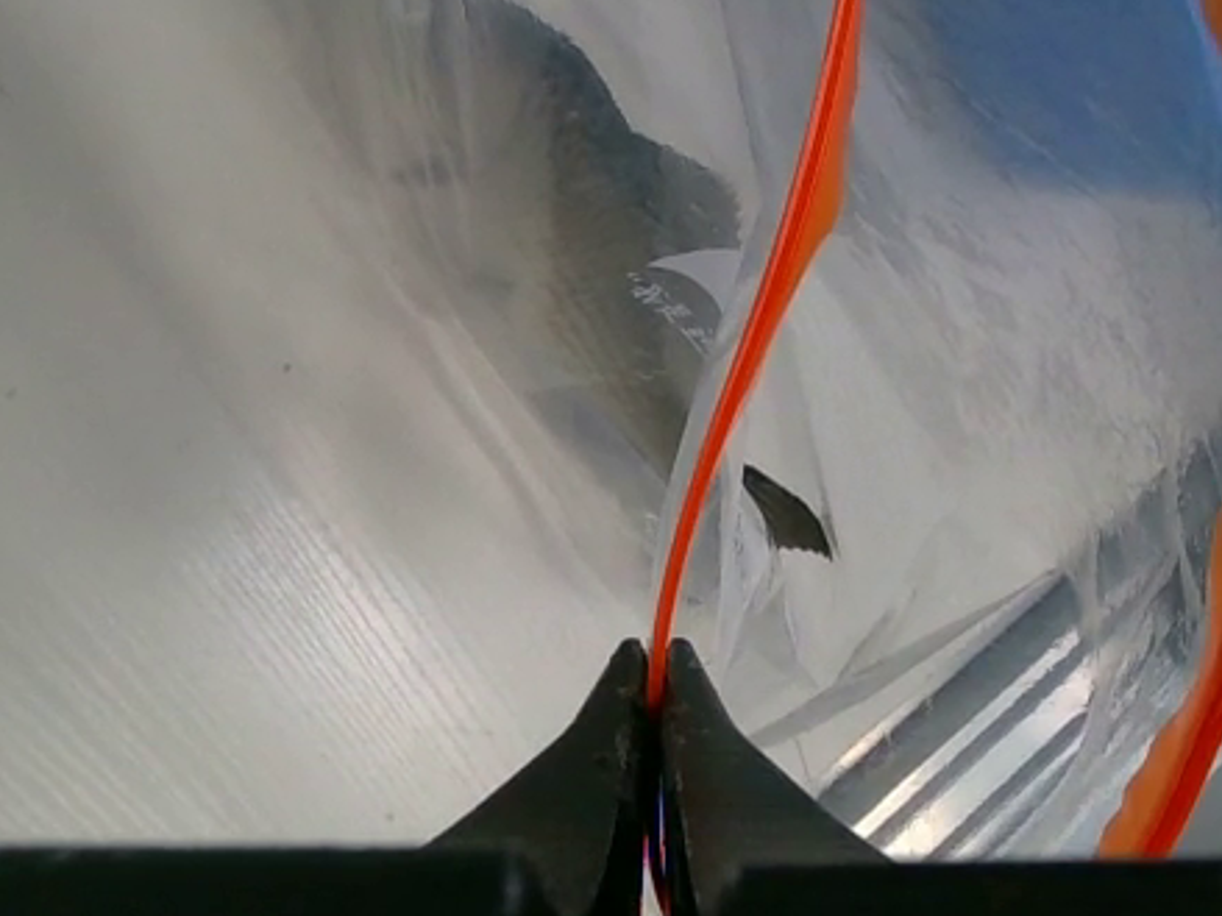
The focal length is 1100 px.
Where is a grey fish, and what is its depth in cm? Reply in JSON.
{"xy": [496, 126], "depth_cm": 32.5}
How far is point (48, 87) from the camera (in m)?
0.274
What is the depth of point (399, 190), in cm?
31.6
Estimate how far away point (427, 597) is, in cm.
34.1
